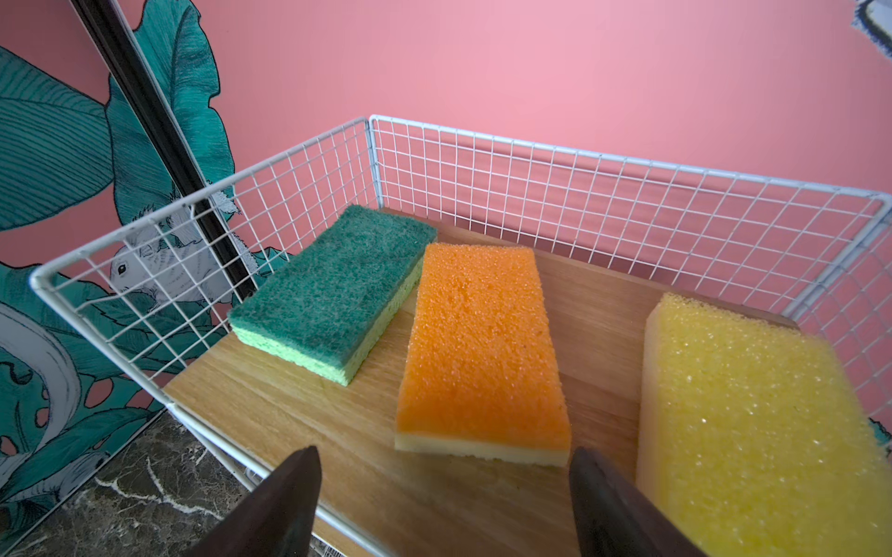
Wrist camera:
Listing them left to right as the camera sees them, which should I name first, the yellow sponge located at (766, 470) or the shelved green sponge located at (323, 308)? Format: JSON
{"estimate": "the shelved green sponge"}
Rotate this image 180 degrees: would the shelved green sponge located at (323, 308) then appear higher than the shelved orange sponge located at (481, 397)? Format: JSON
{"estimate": "no"}
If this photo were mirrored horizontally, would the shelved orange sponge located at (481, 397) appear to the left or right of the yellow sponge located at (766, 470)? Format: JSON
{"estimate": "right"}
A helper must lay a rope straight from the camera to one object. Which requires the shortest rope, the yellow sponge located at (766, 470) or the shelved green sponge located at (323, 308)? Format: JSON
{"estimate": "the yellow sponge"}
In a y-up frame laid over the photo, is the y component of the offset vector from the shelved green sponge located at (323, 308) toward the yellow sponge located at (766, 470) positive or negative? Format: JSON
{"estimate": "negative"}
